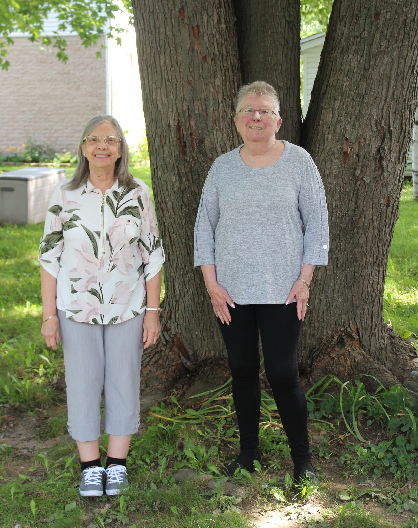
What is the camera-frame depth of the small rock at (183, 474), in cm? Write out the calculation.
Opposite edges: (170, 476), (196, 473)
Actual size across the line of sight ≈ 14.3 cm
Apparent size = √((196 - 170)² + (476 - 473)²) = 26 px
Focal length ≈ 520 px
Distance = focal length × actual size / apparent size = 520 × 14.3 / 26 = 286.0 cm
